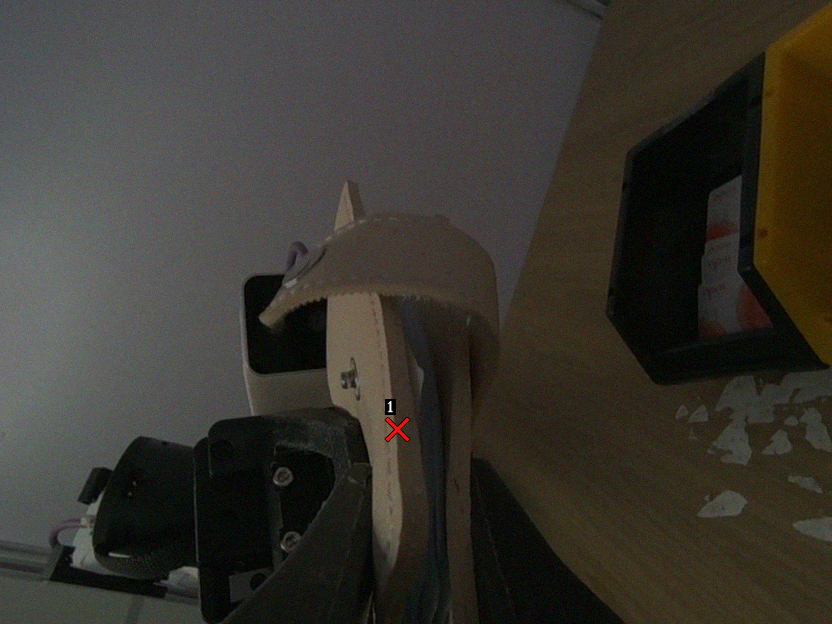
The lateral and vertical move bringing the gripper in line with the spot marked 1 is 0.4 centimeters left and 2.1 centimeters up.
